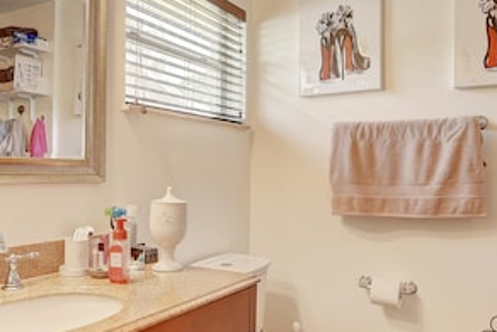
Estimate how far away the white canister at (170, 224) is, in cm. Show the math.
Opposite edges: (167, 186), (167, 271)
Actual size: about 28.5 cm
Size in pixels = 271 - 186 = 85 px
Focal length: about 480 px
Distance from the camera = focal length * actual size / size in pixels = 480 * 28.5 / 85 = 160.9 cm
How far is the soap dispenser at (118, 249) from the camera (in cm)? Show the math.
Opposite edges: (120, 216), (118, 284)
Actual size: about 20.3 cm
Size in pixels = sqrt((120 - 118)^2 + (284 - 216)^2) = 68 px
Distance from the camera = focal length * actual size / size in pixels = 480 * 20.3 / 68 = 143.3 cm
